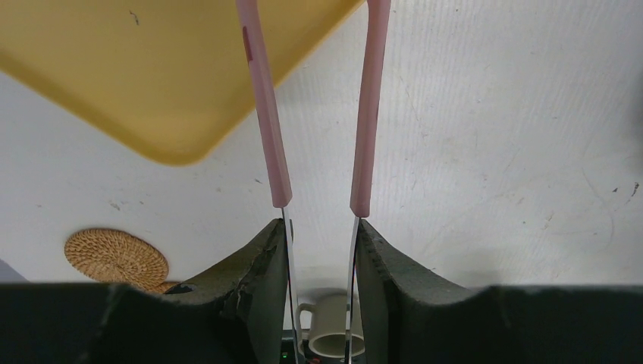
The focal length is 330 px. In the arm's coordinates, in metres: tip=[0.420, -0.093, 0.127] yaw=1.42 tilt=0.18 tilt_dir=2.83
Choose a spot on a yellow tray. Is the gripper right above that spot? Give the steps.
Yellow tray: at (137, 61)
Where the gripper would land: (320, 116)
Error right in the image ≈ -0.111 m
Error up in the image ≈ 0.041 m
Image right, in the arm's axes = (cos(yaw), sin(yaw)) = (cos(1.42), sin(1.42)) = (0.150, 0.989)
Image up, in the arm's axes = (-sin(yaw), cos(yaw)) = (-0.989, 0.150)
Move = error right × image right + error up × image up = -0.111 × (0.150, 0.989) + 0.041 × (-0.989, 0.150) = (-0.057, -0.104) m
New position = tip + move = (0.420, -0.093) + (-0.057, -0.104) = (0.363, -0.197) m
Distance to move = √((-0.057)² + (-0.104)²) = 0.119 m
Lined up (within 0.02 m)? 0.119 ≥ 0.02, so no
